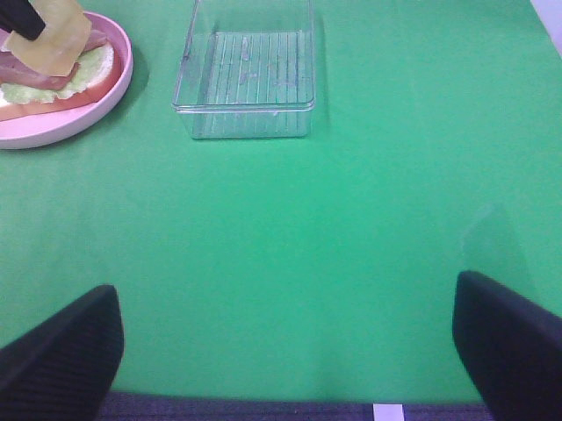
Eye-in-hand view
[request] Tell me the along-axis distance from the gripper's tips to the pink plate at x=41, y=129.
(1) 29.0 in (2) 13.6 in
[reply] 2
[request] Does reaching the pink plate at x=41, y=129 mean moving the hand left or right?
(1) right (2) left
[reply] 2
